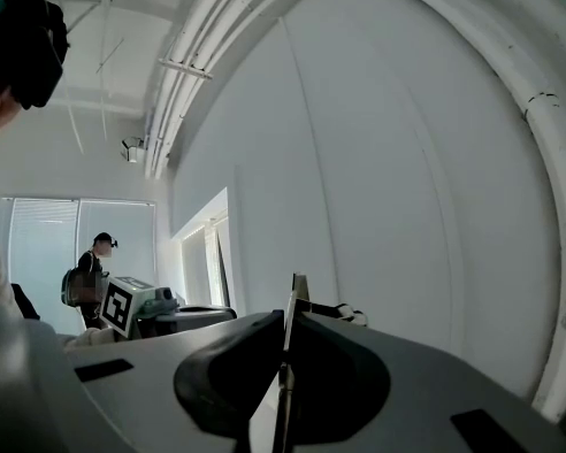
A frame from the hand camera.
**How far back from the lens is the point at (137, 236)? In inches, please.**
84.5 in

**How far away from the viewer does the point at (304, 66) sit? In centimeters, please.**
56.1 cm

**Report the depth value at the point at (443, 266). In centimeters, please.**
29.8 cm

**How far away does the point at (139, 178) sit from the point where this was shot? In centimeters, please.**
219.5 cm

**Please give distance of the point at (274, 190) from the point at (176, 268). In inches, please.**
94.1 in

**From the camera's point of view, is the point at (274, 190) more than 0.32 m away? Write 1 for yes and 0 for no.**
1

